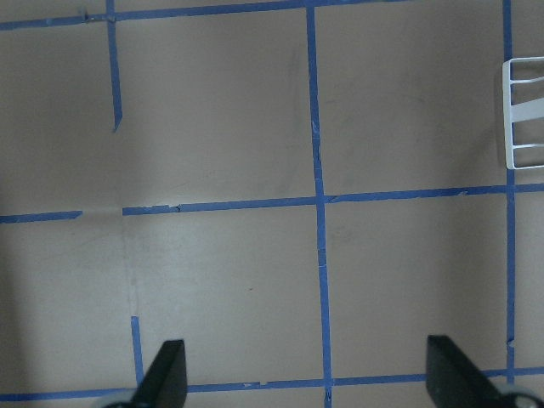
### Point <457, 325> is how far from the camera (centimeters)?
51.1 cm.

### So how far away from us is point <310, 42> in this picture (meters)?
That's 0.474 m.

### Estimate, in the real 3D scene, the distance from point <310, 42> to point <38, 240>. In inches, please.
Estimated: 16.7 in.

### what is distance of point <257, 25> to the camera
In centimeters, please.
Roughly 47.2 cm from the viewpoint.

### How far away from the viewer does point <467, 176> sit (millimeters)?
Approximately 490 mm.

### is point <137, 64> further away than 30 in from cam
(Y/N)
N.

